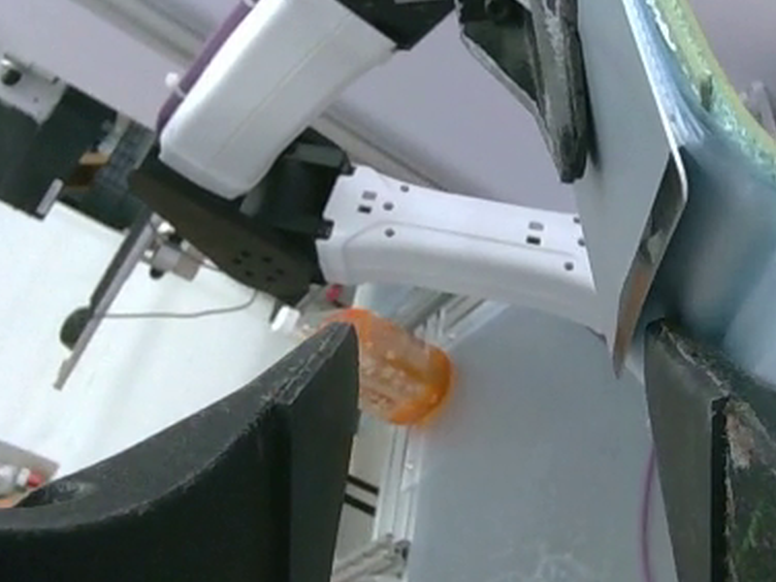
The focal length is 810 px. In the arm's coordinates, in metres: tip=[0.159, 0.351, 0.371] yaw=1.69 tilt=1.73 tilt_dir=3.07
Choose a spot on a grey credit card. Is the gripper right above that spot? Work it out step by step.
Grey credit card: at (626, 133)
Where the gripper would land: right of the image
Error right in the image ≈ 0.044 m, ignoring height (the point only appears left of the landing spot because of the viewpoint)
Error up in the image ≈ 0.004 m
Image right, in the arm's axes = (cos(yaw), sin(yaw)) = (cos(1.69), sin(1.69)) = (-0.119, 0.993)
Image up, in the arm's axes = (-sin(yaw), cos(yaw)) = (-0.993, -0.119)
Move = error right · image right + error up · image up = 0.044 · (-0.119, 0.993) + 0.004 · (-0.993, -0.119) = (-0.009, 0.043) m
Target = tip + move = (0.159, 0.351) + (-0.009, 0.043) = (0.150, 0.394) m
Distance to move = √((-0.009)² + 0.043²) = 0.044 m
Lined up (within 0.02 m)? 0.044 ≥ 0.02, so no
